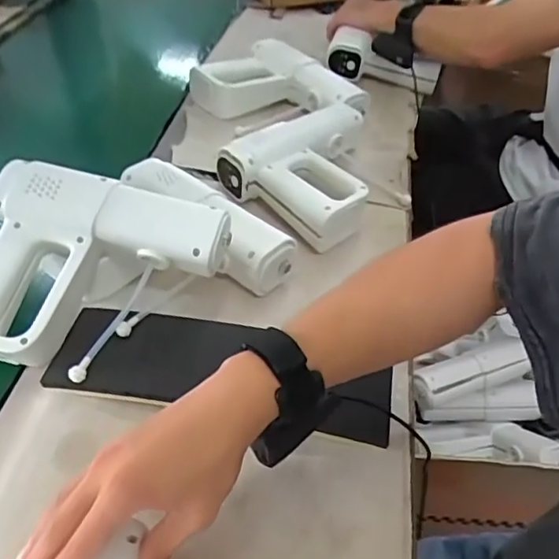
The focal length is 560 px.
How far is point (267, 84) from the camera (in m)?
0.780
